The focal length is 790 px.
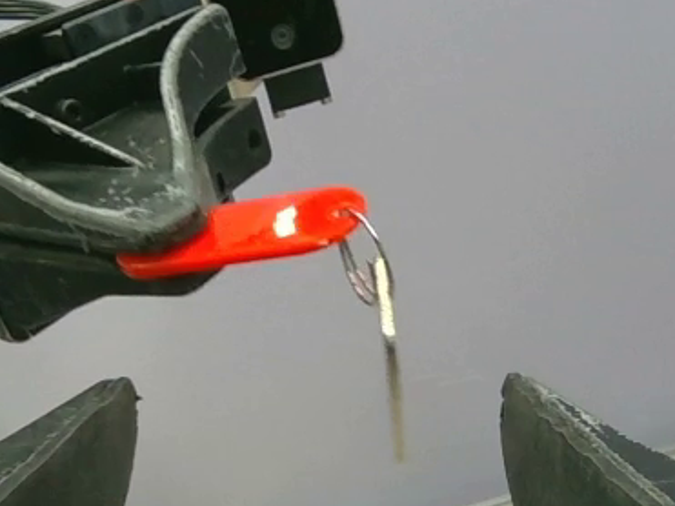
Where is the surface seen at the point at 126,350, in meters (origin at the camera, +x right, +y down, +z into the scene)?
(-0.213, 0.098, 0.787)

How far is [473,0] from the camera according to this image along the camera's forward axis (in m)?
0.74

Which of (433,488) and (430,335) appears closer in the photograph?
(430,335)

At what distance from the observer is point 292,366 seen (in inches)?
32.42

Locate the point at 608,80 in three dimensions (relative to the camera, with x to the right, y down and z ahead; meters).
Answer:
(0.263, -0.166, 0.780)

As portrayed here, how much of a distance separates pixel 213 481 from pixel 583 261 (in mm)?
463

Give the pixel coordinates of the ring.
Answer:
(362, 264)

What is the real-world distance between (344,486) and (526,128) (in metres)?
0.43

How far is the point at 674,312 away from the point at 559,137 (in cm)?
25.2

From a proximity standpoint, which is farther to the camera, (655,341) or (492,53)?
(655,341)

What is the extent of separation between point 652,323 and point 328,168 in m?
0.41

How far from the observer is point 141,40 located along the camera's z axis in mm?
223

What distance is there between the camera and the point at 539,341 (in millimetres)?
863

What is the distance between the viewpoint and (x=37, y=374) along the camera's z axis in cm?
78.1

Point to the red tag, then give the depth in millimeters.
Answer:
(253,235), 139 millimeters

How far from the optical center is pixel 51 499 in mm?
100

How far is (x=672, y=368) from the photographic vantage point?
35.53 inches

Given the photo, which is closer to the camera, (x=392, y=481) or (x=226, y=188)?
(x=226, y=188)

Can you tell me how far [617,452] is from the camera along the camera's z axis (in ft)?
0.34
